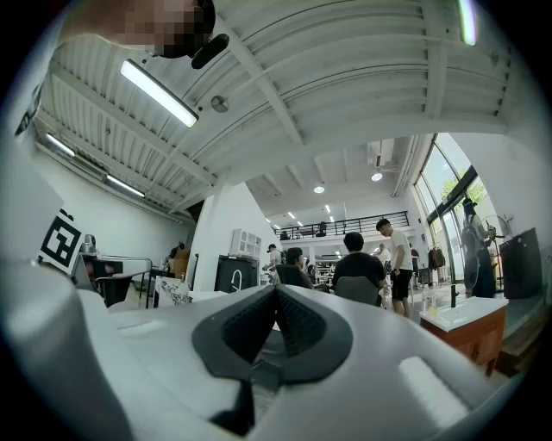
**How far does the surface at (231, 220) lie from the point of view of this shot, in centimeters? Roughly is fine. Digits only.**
333

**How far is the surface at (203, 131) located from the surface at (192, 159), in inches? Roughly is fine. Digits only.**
28

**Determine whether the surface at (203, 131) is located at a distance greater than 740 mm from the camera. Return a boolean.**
True

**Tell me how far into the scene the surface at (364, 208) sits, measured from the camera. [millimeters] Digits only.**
5914

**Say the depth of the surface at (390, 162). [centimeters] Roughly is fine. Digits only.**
411

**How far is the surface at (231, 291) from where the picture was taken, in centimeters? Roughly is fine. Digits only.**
167

